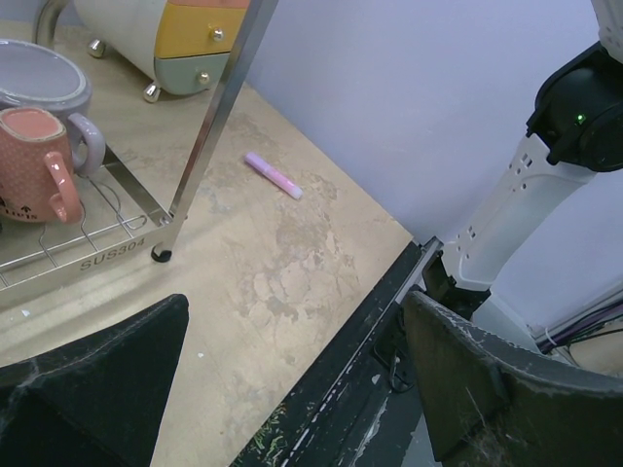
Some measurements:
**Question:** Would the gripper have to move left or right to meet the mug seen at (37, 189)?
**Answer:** left

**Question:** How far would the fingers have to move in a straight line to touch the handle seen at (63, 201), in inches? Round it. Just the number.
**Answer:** 11

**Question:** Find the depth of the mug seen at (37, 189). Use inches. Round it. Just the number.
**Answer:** 13

